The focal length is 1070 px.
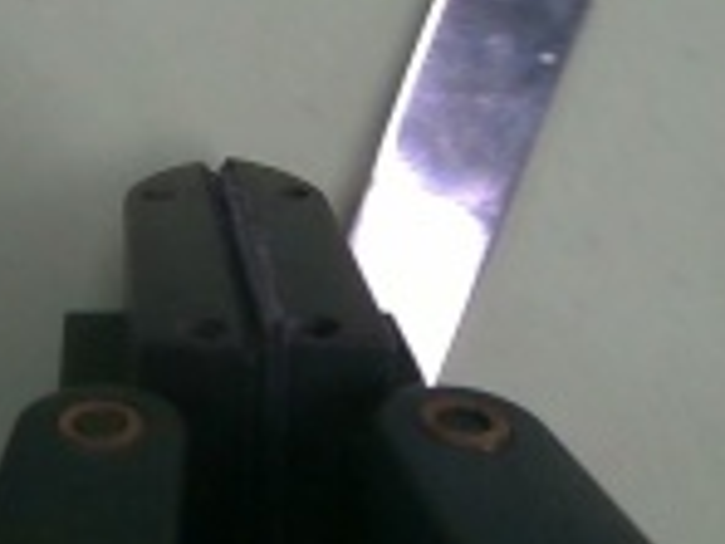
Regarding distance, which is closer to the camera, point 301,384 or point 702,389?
point 301,384

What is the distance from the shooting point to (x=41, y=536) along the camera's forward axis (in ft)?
0.195

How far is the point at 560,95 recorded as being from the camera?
11.9cm

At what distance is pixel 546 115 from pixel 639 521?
43 mm

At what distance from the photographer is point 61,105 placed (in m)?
0.109

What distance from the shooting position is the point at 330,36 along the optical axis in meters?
0.114

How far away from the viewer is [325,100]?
0.114 m

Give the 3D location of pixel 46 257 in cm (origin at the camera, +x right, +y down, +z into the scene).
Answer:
(-3.3, -0.1, 10.9)

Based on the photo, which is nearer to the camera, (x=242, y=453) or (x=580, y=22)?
(x=242, y=453)

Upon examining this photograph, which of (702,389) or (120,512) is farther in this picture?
(702,389)

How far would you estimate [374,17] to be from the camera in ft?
0.377

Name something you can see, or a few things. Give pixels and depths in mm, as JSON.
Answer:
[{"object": "serrated knife", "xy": [521, 2], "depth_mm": 118}]

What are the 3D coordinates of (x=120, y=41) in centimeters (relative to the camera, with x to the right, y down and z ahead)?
(-2.6, -2.4, 11.0)

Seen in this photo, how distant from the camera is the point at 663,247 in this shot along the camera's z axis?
4.76 inches

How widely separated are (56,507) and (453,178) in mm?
66

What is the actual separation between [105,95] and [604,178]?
0.175ft

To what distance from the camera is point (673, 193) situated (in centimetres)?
12.1
